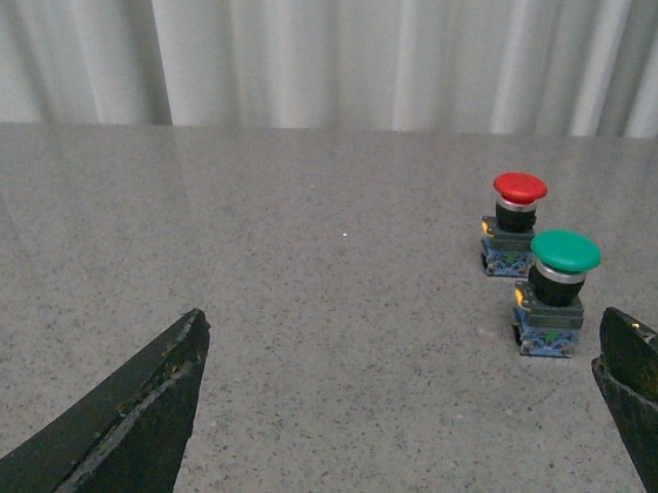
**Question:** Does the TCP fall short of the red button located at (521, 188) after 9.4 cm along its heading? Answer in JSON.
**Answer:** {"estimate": true}

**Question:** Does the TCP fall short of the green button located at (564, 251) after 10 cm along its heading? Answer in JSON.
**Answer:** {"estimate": true}

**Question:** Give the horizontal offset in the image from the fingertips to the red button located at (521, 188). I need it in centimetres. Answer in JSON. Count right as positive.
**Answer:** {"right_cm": 11.0}

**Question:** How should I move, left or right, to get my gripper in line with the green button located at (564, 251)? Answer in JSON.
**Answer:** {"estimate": "right"}

